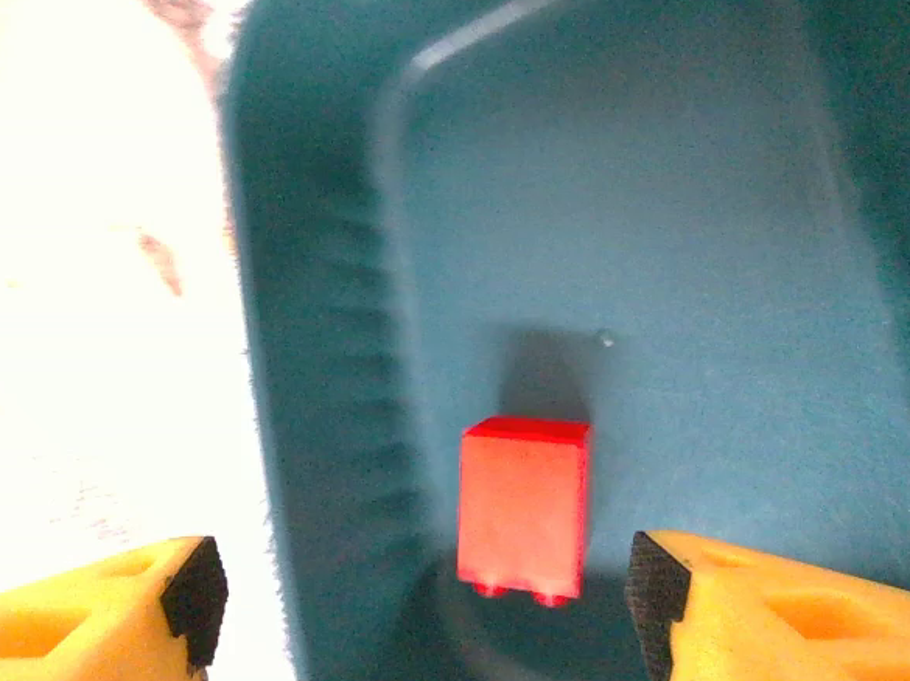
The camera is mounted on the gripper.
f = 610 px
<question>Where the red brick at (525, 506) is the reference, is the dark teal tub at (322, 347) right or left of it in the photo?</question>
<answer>left</answer>
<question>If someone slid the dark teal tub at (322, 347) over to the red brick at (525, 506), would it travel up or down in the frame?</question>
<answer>down</answer>
